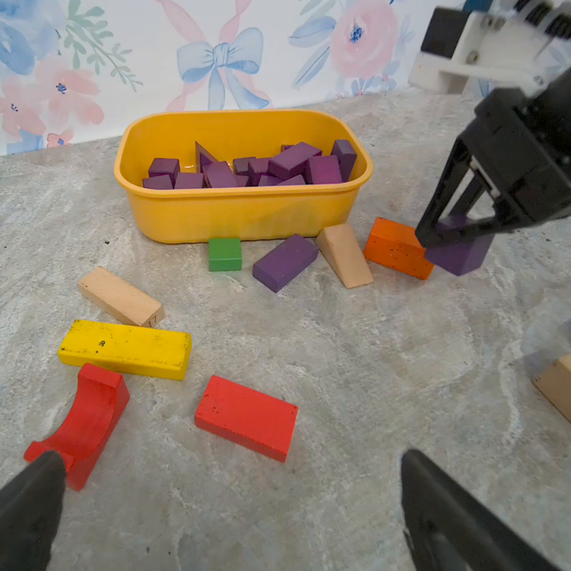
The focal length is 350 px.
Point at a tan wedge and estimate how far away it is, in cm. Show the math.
Location: (343, 256)
Opposite edges: (330, 226), (356, 286)
Size in the image = sqrt((356 - 330)^2 + (286 - 226)^2) = 65 px
True size: about 5.8 cm
Distance = focal length * true size / size in the image = 350 * 5.8 / 65 = 31.2 cm
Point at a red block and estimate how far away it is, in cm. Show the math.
Location: (246, 417)
Opposite edges: (201, 398), (292, 435)
Size in the image = sqrt((292 - 201)^2 + (435 - 398)^2) = 98 px
True size: about 5.9 cm
Distance = focal length * true size / size in the image = 350 * 5.9 / 98 = 21.1 cm
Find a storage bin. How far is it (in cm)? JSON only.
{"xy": [244, 212], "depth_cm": 31.6}
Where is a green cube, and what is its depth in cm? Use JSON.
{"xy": [224, 254], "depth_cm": 31.8}
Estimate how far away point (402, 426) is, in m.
0.23
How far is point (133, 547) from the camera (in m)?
0.18
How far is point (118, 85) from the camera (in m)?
0.51
